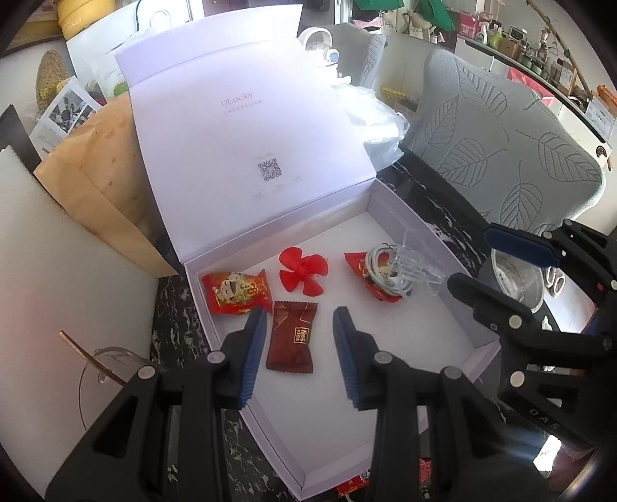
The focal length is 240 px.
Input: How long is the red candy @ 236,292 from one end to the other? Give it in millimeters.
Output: 61 mm.
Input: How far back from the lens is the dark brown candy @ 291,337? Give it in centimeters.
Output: Its depth is about 20.2 cm.
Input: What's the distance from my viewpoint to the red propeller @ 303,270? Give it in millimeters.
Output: I'd estimate 223 mm.
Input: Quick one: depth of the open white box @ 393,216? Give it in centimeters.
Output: It's 24.9 cm away.
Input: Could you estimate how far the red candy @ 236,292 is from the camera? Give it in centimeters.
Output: 21.1 cm or so.
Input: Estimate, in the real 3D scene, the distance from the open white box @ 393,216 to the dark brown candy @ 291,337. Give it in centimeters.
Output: About 16.8 cm apart.
